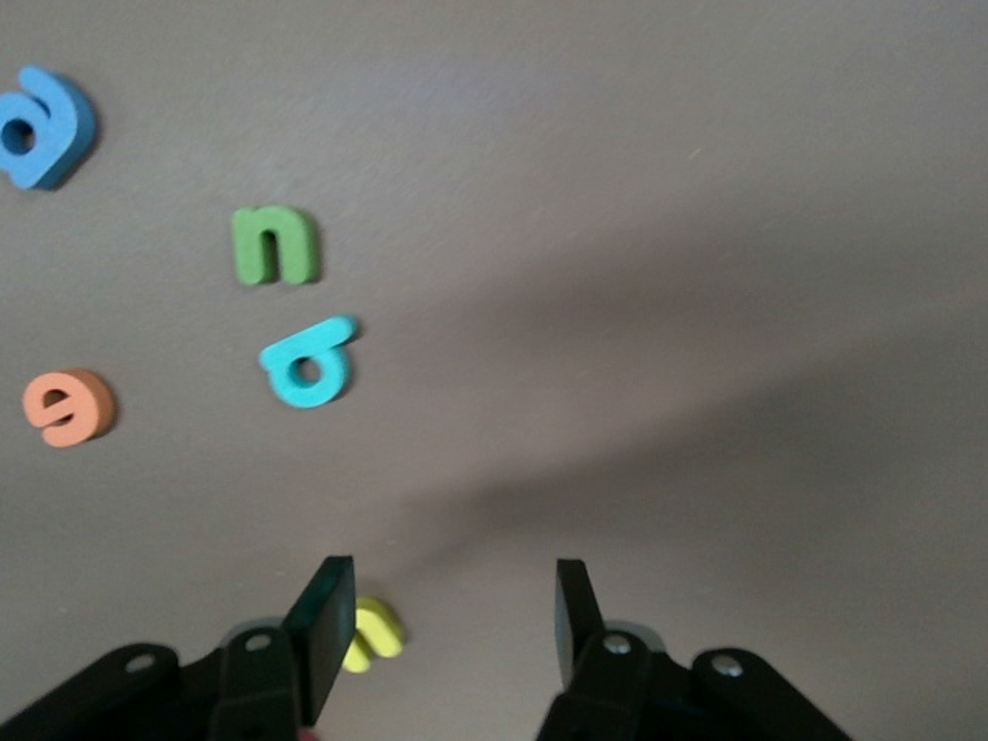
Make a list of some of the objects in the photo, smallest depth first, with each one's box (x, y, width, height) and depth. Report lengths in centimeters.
blue foam letter: [0, 66, 96, 124]; 17.9 cm
green foam letter: [232, 205, 88, 81]; 19.0 cm
blue foam letter: [259, 316, 99, 93]; 19.3 cm
orange foam letter: [23, 369, 93, 79]; 20.0 cm

